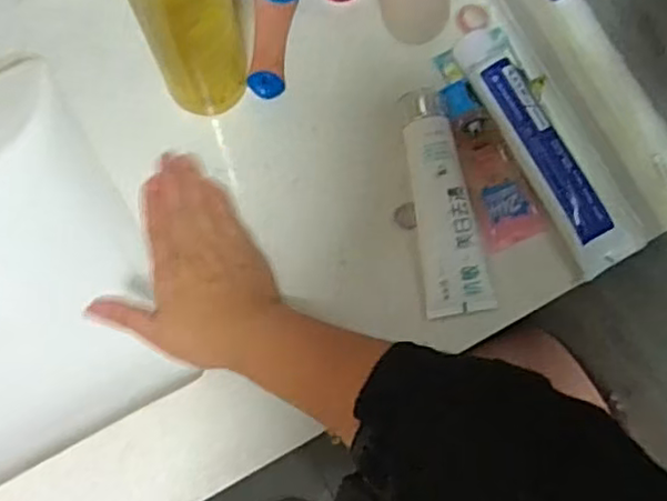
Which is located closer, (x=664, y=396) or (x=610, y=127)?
(x=610, y=127)

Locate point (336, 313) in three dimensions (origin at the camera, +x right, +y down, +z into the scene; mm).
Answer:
(3, 48, 544)

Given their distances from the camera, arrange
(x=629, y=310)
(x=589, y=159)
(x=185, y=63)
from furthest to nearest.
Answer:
1. (x=629, y=310)
2. (x=589, y=159)
3. (x=185, y=63)

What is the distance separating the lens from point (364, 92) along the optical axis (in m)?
0.592

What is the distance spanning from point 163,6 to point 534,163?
0.284 meters

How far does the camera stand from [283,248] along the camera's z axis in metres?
0.567

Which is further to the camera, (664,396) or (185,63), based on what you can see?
(664,396)

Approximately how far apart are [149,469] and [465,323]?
252mm

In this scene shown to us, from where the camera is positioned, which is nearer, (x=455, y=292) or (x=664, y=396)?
(x=455, y=292)

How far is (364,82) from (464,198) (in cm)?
13.2

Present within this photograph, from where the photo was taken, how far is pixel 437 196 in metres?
0.538

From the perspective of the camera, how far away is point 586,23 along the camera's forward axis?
544 mm

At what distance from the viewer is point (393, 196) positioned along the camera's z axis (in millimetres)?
560

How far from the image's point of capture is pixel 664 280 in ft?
2.006

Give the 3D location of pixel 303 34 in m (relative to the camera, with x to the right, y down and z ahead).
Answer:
(-0.023, -0.172, 0.602)

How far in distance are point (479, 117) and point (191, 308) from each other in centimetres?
25.8

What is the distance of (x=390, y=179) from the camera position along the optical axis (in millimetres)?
565

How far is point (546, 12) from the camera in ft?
1.829

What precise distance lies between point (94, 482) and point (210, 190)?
0.226 metres

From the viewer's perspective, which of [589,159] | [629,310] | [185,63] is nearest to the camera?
[185,63]

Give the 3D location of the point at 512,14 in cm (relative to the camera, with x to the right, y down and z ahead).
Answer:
(14.4, -18.7, 59.0)

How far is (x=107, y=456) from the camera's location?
0.508 meters

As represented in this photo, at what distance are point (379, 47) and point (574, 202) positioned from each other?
20.3cm
